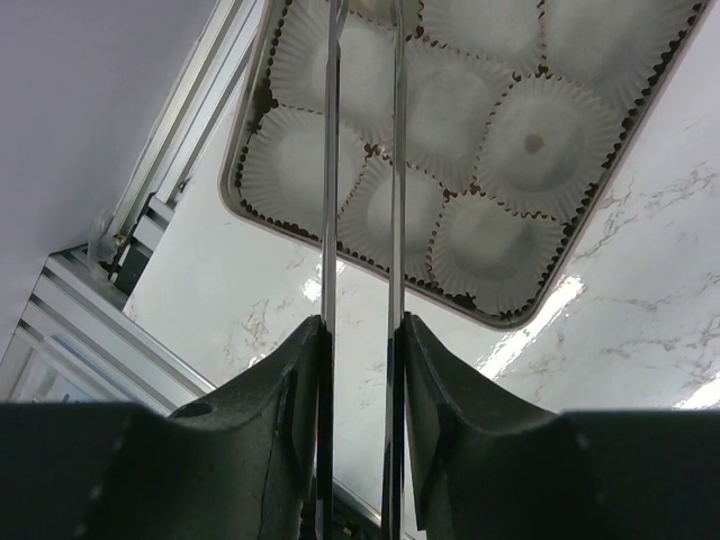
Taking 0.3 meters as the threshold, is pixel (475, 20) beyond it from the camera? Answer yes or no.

No.

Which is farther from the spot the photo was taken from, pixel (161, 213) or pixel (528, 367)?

I'd go with pixel (161, 213).

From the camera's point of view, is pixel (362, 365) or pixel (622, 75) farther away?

Pixel (362, 365), by depth.

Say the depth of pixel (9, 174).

Somewhere near 0.262 meters.

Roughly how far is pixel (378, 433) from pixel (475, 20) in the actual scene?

approx 0.270 meters

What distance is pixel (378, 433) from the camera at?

That's 0.325 meters.

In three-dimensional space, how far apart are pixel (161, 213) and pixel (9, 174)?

That's roughly 0.094 meters.

